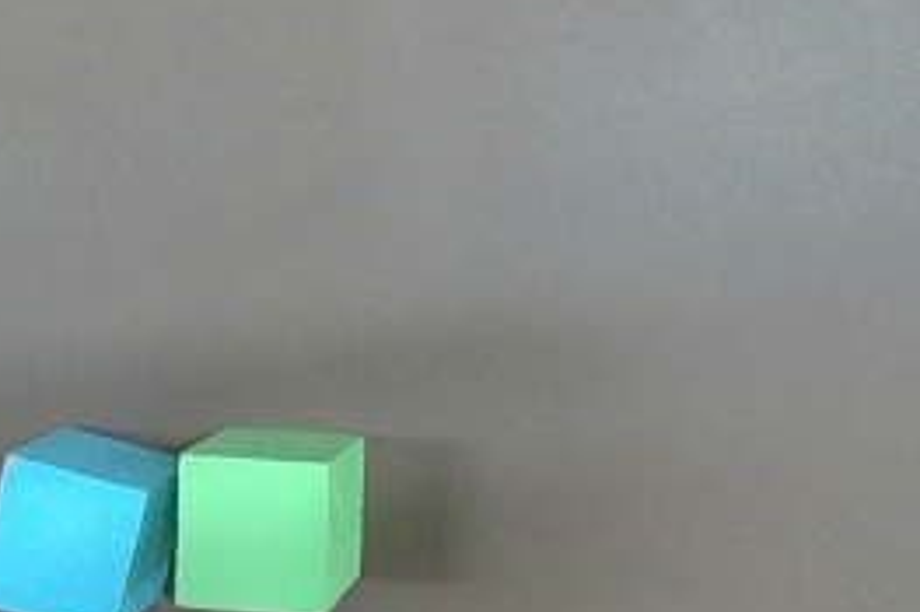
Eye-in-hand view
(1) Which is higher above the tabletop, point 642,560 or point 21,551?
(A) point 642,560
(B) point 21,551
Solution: (B) point 21,551
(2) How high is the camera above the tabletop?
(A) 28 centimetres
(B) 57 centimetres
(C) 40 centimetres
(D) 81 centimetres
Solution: (B) 57 centimetres
